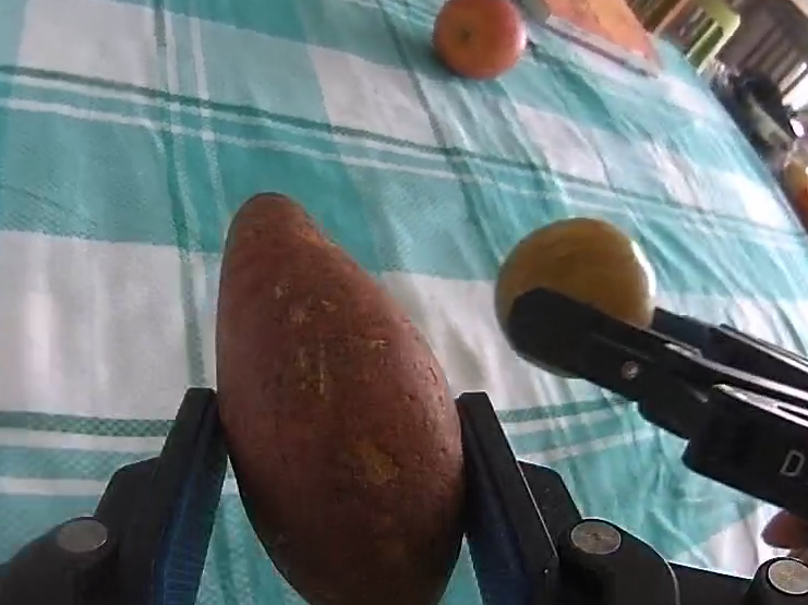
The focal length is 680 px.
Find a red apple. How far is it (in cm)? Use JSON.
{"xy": [478, 36], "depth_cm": 45.8}
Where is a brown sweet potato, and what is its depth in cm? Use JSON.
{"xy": [338, 415], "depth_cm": 9.4}
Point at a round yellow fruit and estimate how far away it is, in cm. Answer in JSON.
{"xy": [580, 257], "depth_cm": 18.9}
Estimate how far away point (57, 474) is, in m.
0.199
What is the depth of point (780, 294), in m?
0.560
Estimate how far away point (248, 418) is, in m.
0.100
